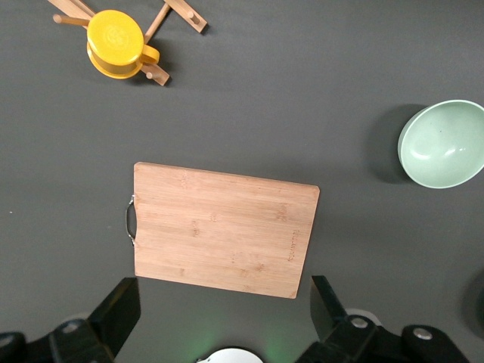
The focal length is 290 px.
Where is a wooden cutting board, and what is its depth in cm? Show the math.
Pixel: (214, 230)
Edges: (137, 219), (308, 242)
Span in pixels = √((308 - 137)² + (242 - 219)²) = 173 px
True span ≈ 32.4 cm
Distance from the camera = focal length · true span / span in pixels = 290 · 32.4 / 173 = 54.3 cm
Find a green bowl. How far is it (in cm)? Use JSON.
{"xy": [441, 141], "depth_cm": 47.8}
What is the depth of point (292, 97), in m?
0.478
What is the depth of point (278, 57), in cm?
46.1
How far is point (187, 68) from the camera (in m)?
0.474
